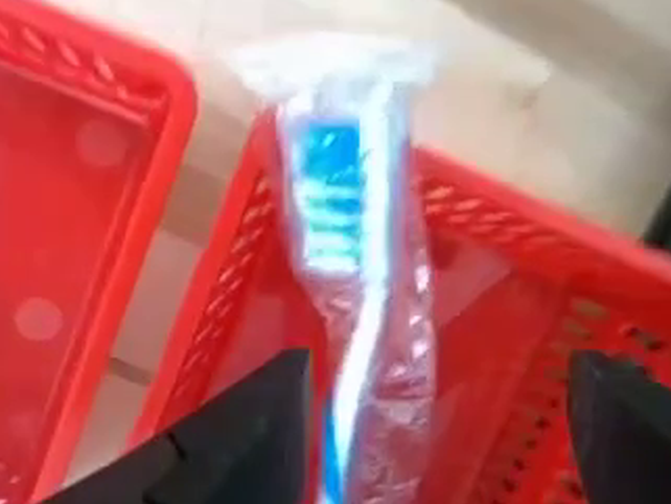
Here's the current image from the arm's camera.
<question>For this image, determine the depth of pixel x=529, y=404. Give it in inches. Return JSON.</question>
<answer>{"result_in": 7.5}</answer>
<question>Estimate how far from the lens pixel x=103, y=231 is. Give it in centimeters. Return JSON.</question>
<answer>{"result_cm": 17.9}</answer>
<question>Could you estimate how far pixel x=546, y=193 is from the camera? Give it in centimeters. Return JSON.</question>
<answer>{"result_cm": 19.0}</answer>
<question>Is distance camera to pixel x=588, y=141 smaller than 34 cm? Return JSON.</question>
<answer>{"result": true}</answer>
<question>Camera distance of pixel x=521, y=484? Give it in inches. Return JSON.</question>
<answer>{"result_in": 7.0}</answer>
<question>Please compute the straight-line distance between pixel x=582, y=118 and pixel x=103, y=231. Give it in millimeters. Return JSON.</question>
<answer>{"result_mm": 133}</answer>
